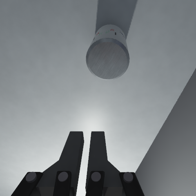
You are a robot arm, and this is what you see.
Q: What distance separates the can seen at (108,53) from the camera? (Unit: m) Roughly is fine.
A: 0.22 meters
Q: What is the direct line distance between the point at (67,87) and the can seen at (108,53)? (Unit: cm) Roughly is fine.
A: 21 centimeters
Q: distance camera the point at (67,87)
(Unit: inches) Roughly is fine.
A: 16 inches
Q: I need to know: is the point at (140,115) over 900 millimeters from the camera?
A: no
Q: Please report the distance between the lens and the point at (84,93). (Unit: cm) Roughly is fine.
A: 41 centimeters
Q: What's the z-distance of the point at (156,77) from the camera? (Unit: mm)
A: 361 millimeters
